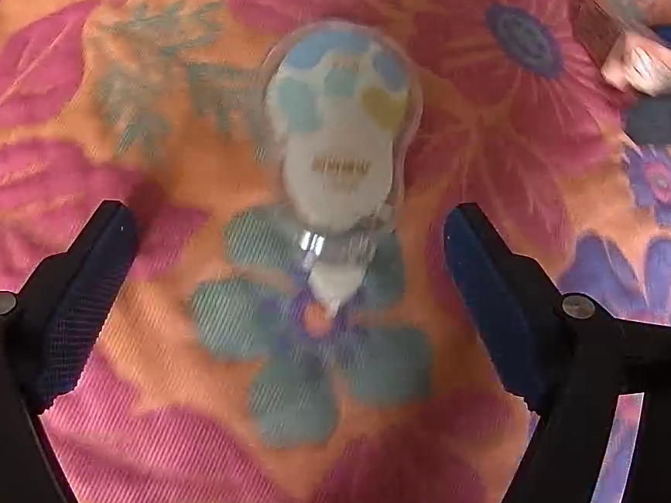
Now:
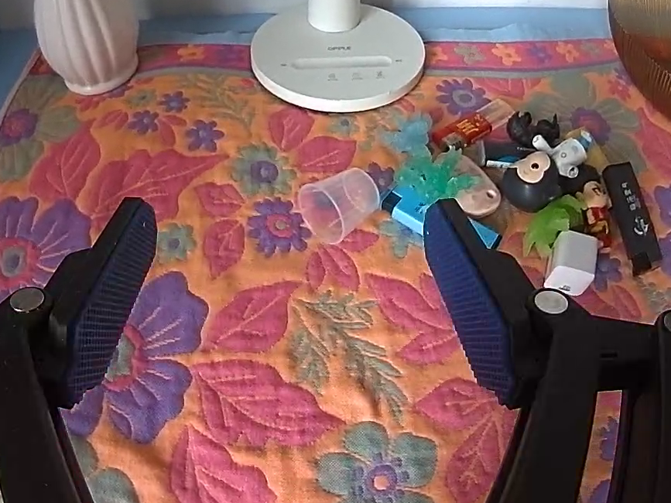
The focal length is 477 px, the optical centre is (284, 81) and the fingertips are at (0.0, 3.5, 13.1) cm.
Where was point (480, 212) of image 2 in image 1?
out of view
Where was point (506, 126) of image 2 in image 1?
out of view
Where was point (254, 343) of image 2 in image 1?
[37, 107]
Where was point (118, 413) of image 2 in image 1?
out of view
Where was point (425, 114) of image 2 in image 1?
out of view
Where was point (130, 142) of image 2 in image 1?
out of view
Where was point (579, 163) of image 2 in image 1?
out of view
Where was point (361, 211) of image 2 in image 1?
out of view
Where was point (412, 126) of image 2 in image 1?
out of view
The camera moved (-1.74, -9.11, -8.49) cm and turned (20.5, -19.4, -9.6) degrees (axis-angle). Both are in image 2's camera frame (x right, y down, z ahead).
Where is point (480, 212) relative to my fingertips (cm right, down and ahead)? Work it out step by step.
Same point in image 1: out of view, so can't triangulate
Estimated depth: about 27.9 cm
Right of the camera: about 12.5 cm
Down from the camera: about 8.4 cm
From the fingertips = (right, down, depth) - fingertips = (12.5, 8.4, 27.9) - (0.0, 3.5, 13.1) = (12.5, 4.9, 14.8) cm
Between the fingers? no
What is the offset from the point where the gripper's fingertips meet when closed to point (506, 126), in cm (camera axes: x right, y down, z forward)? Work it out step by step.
Same point in image 1: out of view, so can't triangulate
Estimated depth: about 33.7 cm
Right of the camera: about 17.0 cm
Down from the camera: about 3.5 cm
From the fingertips = (right, down, depth) - fingertips = (17.0, 3.5, 33.7) - (0.0, 3.5, 13.1) = (17.0, 0.0, 20.6) cm
Between the fingers? no
